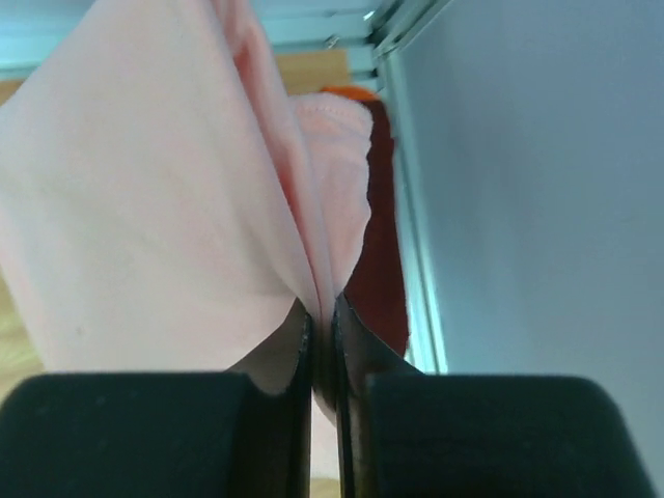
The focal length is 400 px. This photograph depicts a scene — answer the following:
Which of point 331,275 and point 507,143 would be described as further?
point 507,143

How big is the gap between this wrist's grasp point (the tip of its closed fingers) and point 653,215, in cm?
16.0

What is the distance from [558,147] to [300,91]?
7.67 inches

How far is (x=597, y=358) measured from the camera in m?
0.231

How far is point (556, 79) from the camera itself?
215mm

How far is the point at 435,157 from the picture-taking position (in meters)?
0.339

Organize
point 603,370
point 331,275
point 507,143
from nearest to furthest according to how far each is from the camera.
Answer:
point 331,275
point 603,370
point 507,143

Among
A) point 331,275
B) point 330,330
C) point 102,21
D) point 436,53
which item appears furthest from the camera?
point 436,53

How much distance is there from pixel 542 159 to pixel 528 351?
0.136 meters

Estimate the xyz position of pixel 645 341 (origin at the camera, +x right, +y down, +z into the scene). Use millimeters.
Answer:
(161, 48, 201)

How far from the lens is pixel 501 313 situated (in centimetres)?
30.4

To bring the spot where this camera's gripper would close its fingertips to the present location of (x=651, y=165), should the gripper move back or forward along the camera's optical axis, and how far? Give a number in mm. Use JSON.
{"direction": "forward", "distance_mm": 31}

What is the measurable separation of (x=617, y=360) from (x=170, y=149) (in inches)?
10.14

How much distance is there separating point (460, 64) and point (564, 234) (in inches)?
5.54

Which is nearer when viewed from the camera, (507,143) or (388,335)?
(507,143)

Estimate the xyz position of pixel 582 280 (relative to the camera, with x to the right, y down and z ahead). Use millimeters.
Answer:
(147, 19, 229)

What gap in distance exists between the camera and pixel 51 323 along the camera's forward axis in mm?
246

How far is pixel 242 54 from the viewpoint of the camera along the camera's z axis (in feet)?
0.484

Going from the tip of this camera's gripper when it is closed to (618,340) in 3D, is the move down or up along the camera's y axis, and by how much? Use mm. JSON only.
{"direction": "down", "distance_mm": 31}

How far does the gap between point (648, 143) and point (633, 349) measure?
0.347 ft

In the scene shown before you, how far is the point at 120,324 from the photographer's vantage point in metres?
0.237

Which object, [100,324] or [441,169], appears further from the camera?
[441,169]

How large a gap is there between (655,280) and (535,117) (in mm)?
108

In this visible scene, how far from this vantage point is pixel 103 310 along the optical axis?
238 mm

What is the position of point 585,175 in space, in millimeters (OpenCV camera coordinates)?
(138, -38, 212)

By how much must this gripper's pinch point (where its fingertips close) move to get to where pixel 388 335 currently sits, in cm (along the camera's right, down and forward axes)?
(4.9, 4.9, 16.5)

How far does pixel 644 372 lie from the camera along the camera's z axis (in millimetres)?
206
